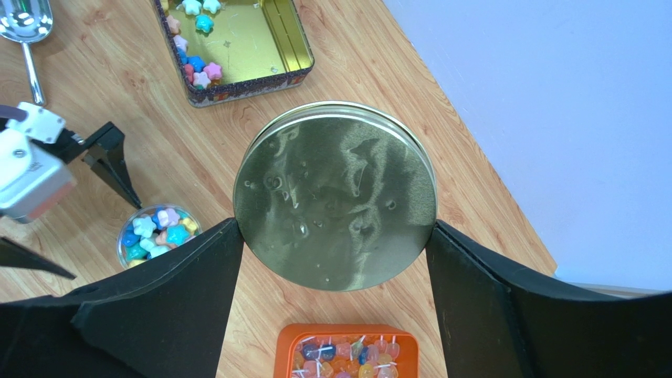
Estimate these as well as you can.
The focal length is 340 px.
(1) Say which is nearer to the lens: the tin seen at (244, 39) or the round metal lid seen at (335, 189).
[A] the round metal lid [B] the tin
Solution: [A]
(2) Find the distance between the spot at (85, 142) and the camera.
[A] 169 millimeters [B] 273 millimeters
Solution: [B]
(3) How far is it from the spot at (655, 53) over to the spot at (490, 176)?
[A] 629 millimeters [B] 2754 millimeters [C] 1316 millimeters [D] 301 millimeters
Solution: [D]
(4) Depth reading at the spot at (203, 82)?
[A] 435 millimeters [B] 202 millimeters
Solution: [A]
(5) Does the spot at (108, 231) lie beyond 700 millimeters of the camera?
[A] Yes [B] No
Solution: [B]
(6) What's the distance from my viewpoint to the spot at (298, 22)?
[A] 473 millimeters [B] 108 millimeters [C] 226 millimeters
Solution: [A]
